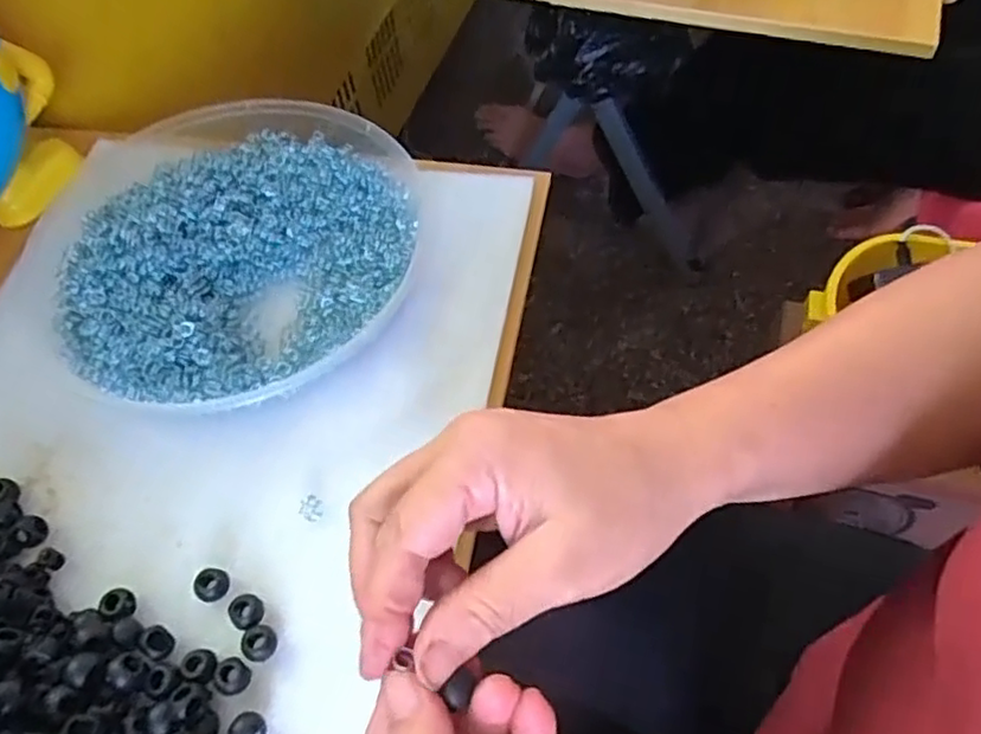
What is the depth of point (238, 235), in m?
0.434
